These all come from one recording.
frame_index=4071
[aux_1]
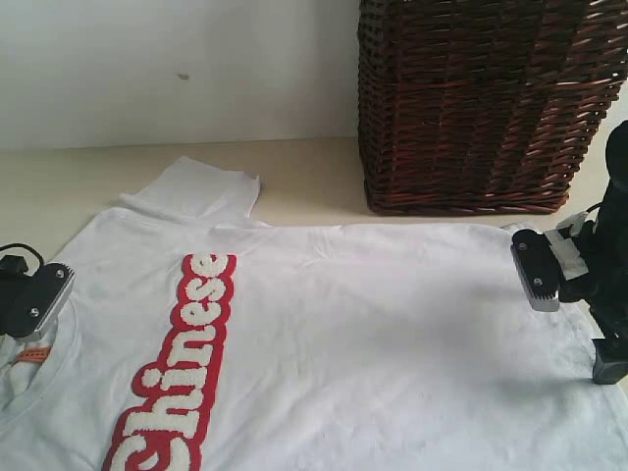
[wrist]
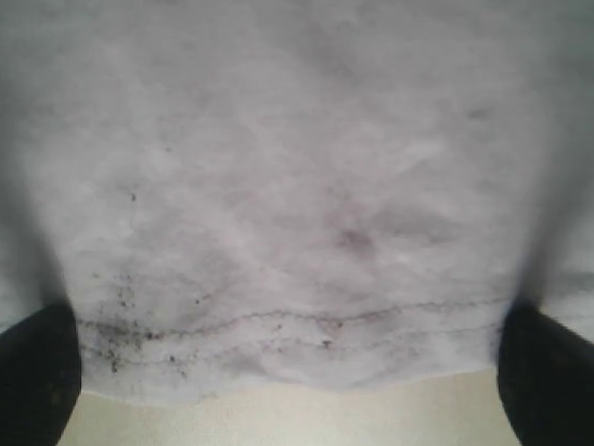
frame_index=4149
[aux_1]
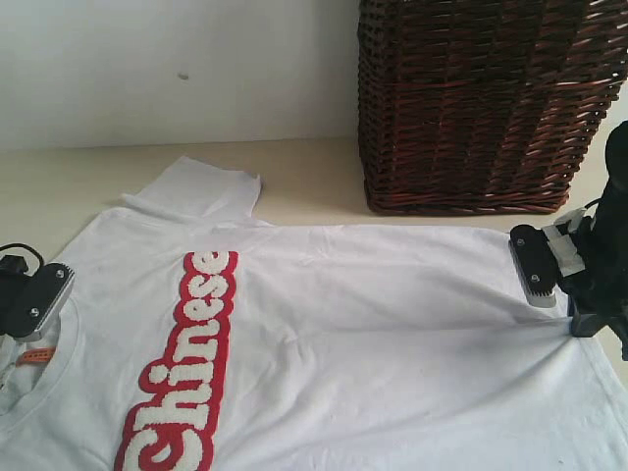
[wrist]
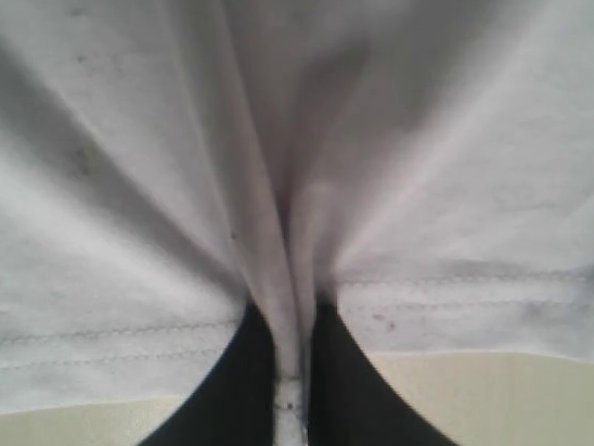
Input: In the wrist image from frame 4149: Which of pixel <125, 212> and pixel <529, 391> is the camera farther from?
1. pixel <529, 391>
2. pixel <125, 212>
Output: 1.
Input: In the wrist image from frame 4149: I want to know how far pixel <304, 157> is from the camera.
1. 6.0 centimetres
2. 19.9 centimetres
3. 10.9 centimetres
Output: 3.
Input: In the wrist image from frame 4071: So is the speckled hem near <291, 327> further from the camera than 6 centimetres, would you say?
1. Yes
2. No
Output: 1.
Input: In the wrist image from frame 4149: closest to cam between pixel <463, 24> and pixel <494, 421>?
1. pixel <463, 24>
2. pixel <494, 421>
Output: 1.
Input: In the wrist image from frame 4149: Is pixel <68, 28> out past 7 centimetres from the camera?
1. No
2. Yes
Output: 2.
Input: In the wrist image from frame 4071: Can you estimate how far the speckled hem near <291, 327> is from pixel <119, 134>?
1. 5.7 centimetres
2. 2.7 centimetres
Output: 1.
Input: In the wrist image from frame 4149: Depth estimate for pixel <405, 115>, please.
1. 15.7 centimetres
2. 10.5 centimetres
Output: 2.
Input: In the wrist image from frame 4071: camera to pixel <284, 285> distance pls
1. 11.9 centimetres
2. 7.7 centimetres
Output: 1.
